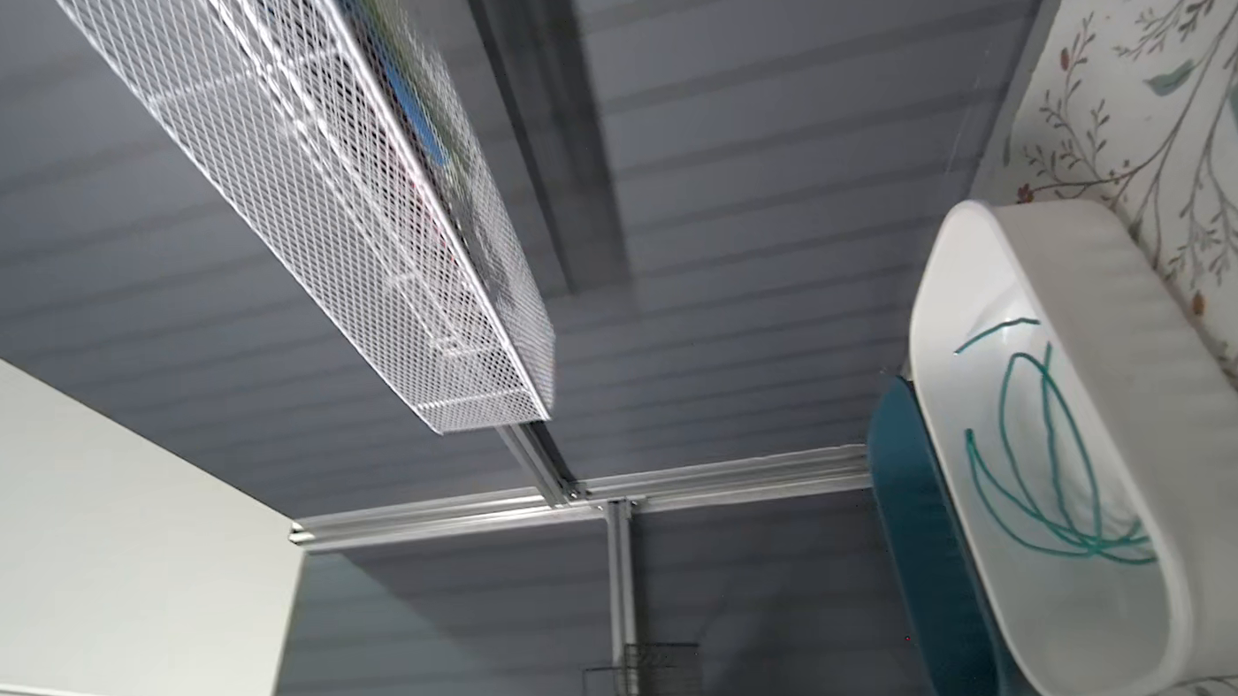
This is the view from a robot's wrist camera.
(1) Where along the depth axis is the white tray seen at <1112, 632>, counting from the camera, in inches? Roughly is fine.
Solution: Around 13 in.
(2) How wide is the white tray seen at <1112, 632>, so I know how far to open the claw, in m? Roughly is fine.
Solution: Maybe 0.16 m.
